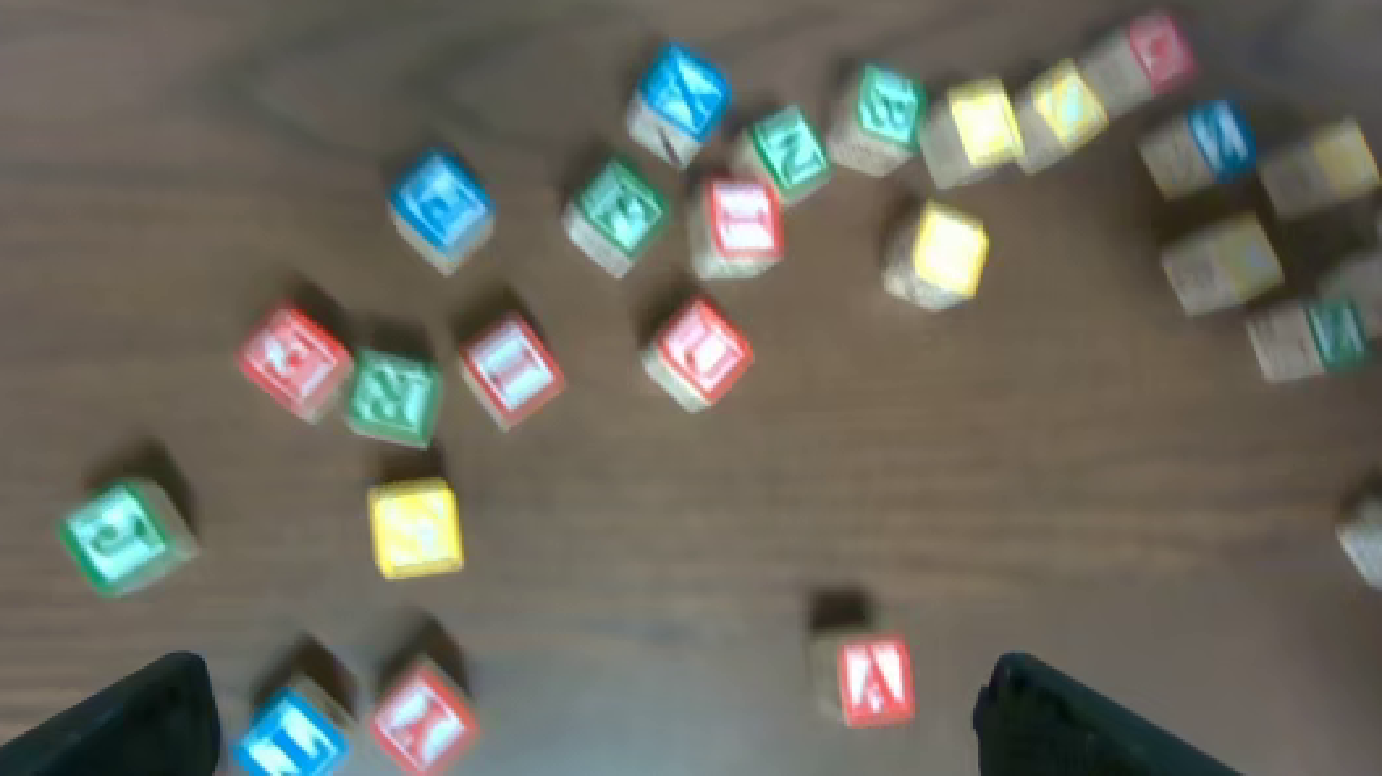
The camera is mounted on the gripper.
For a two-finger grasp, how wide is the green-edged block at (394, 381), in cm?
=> 3.3 cm.
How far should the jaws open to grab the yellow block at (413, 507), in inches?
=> 1.3 in.
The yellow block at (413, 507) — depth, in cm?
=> 32.0 cm.
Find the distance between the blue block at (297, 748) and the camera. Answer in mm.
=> 304 mm.
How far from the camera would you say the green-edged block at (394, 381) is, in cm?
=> 32.4 cm.
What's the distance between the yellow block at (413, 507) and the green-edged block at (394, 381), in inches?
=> 1.9 in.
